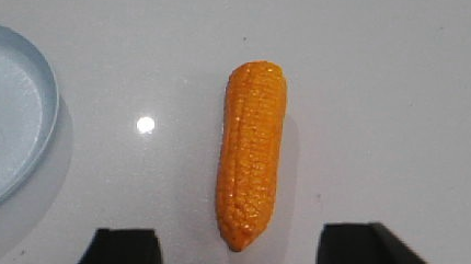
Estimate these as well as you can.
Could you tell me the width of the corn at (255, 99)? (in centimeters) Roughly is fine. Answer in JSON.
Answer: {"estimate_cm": 4}
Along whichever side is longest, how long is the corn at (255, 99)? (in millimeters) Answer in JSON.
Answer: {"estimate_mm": 131}
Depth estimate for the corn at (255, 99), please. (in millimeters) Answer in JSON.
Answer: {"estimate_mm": 363}
